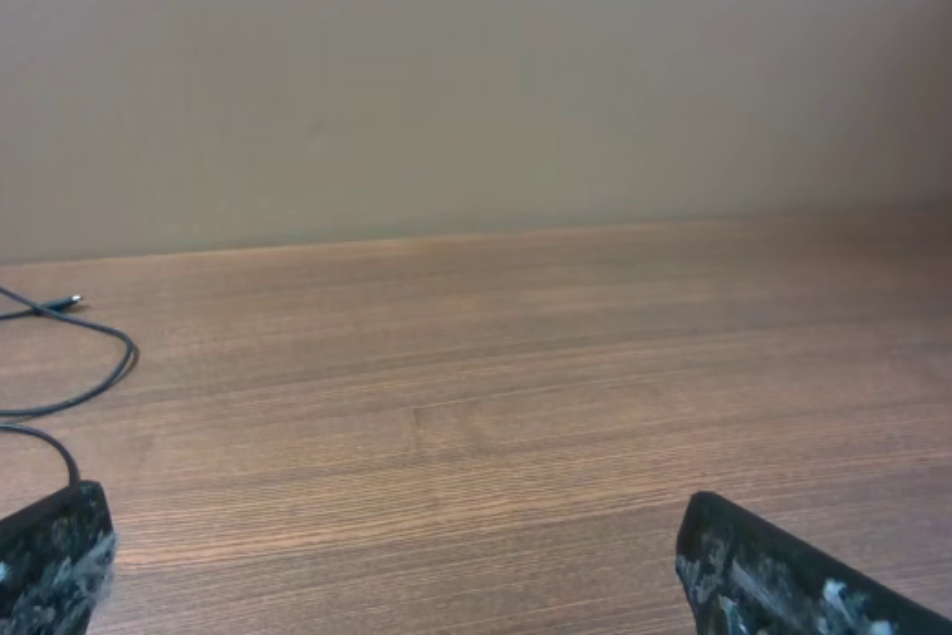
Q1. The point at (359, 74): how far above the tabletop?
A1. 6.4 inches

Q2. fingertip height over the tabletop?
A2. 6.9 inches

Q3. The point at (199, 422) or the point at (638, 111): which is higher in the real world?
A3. the point at (638, 111)

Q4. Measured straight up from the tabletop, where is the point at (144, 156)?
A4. 3.7 inches

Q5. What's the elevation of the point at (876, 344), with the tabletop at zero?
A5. 0.0 inches

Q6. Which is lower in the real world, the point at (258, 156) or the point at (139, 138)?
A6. the point at (258, 156)

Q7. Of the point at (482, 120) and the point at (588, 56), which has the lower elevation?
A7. the point at (482, 120)

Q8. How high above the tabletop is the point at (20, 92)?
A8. 6.2 inches

